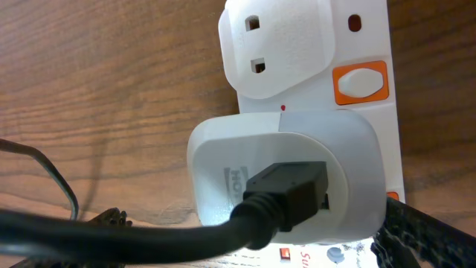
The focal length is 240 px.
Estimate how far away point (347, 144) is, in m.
0.072
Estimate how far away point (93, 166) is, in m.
0.193
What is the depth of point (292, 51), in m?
0.100
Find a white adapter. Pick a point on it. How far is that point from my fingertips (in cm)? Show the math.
Where the fingertips would meet: pixel (235, 221), depth ≈ 9.5 cm
White adapter: pixel (306, 51), depth ≈ 9.9 cm
Forward = object depth − fingertip depth = 9.9 − 9.5 = 0.4 cm
Right of the fingertips ≈ 2.9 cm
Down from the fingertips ≈ -6.8 cm
Distance = √(forward² + right² + down²) = √(0.4² + 2.9² + (-6.8)²) = 7.4 cm
